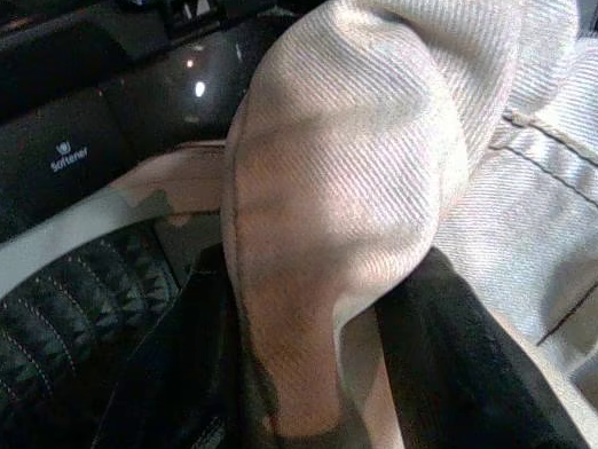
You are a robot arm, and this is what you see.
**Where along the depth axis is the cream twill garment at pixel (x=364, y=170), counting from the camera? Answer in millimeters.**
70

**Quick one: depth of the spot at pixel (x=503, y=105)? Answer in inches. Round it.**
3

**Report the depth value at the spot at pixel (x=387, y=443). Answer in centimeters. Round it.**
8

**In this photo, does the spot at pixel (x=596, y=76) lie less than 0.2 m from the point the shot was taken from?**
Yep

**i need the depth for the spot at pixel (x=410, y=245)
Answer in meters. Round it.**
0.07

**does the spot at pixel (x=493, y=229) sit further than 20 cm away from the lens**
Nope

